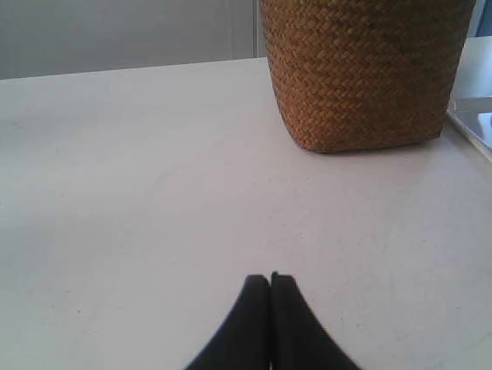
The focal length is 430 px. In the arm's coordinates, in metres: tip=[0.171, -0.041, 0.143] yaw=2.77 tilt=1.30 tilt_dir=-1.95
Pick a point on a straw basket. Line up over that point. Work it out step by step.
Straw basket: at (361, 71)
Where the gripper would land: below the picture
Error right in the picture ≈ 0.089 m
Error up in the picture ≈ 0.307 m
Picture right, in the arm's axes = (cos(yaw), sin(yaw)) = (cos(2.77), sin(2.77)) = (-0.932, 0.363)
Picture up, in the arm's axes = (-sin(yaw), cos(yaw)) = (-0.363, -0.932)
Move = error right · picture right + error up · picture up = 0.089 · (-0.932, 0.363) + 0.307 · (-0.363, -0.932) = (-0.194, -0.254) m
New position = tip + move = (0.171, -0.041) + (-0.194, -0.254) = (-0.023, -0.295) m
Distance to move = √((-0.194)² + (-0.254)²) = 0.320 m
Lined up before moving (within 0.02 m)? 0.320 ≥ 0.02, so no
